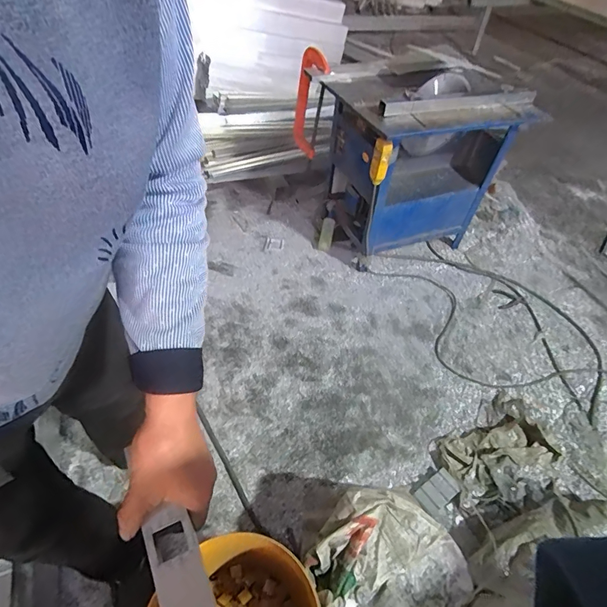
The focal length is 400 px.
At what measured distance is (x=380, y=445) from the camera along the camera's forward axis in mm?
1214

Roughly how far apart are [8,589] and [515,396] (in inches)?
55.47

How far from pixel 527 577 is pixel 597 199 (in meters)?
1.830

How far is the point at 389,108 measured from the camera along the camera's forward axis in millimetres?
1238

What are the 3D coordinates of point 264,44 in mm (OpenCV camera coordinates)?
(-212, -1422, 2209)

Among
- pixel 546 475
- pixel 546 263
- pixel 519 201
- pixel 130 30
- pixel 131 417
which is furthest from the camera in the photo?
pixel 519 201

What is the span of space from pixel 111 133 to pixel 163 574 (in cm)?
34.3

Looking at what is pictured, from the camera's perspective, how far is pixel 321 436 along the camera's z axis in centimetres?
121.4

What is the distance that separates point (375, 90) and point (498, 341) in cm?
99.2

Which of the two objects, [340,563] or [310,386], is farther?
[310,386]

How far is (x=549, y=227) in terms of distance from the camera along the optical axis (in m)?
1.983

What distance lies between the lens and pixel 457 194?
5.011 ft

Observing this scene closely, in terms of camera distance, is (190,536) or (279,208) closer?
(190,536)

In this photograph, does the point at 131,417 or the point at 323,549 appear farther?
the point at 131,417

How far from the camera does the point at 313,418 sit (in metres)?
1.253

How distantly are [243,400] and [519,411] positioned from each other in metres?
0.884

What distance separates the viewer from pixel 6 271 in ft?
0.792

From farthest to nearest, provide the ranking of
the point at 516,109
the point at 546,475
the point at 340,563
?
the point at 516,109
the point at 546,475
the point at 340,563

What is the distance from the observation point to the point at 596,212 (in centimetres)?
201.0

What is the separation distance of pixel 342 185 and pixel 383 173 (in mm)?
332

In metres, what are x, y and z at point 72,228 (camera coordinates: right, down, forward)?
(-0.148, -0.048, 0.257)

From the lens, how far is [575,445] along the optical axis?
4.036 ft

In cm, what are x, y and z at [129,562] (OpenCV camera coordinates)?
(-41.7, 62.1, 96.6)
